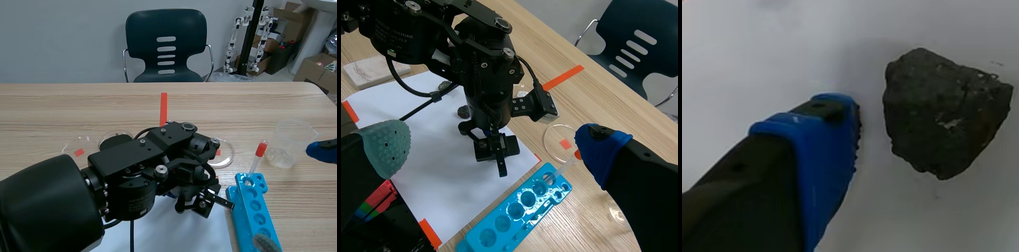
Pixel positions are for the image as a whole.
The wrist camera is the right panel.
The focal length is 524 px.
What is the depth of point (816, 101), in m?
0.111
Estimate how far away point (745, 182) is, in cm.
9.2
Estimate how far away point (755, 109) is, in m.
0.118
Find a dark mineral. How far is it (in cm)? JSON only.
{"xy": [946, 111], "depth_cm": 9.8}
